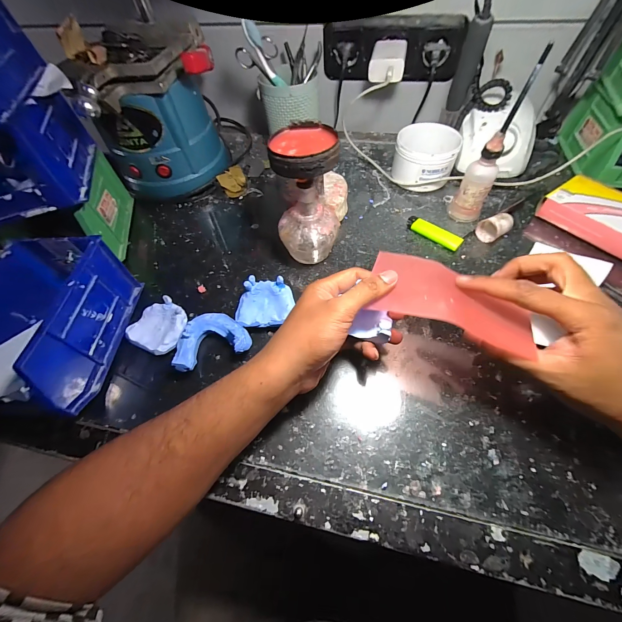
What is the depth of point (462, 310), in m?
0.241
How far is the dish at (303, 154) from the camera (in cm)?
29.1
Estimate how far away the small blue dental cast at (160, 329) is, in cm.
32.3
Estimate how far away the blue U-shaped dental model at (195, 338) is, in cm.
31.2
